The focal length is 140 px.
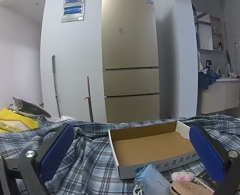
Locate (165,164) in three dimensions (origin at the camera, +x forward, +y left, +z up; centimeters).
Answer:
(25.7, -9.1, -14.3)

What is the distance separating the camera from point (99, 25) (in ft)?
5.253

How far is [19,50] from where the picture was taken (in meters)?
2.420

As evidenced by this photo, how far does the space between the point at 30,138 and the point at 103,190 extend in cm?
28.0

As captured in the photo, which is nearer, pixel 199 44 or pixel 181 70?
pixel 181 70

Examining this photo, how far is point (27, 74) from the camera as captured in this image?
9.077 ft

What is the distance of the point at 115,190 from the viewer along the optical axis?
22.6 centimetres

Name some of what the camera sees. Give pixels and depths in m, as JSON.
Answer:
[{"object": "gold fridge", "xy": [130, 53], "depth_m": 1.206}, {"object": "blue checked cloth", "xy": [91, 159], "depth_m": 0.321}, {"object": "blue tissue pack", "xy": [154, 184], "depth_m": 0.175}]

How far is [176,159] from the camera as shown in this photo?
26.0cm

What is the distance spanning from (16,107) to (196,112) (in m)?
1.646

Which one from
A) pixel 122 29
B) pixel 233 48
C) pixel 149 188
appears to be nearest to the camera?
pixel 149 188

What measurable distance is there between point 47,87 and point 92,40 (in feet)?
2.867

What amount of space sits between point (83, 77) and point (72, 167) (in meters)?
1.534

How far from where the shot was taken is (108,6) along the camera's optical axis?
3.622 ft

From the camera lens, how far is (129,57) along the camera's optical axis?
1.212 metres

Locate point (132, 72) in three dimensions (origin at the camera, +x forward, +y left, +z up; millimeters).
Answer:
(1239, -107, 229)

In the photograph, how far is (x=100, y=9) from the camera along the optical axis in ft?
5.107

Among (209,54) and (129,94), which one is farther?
(209,54)
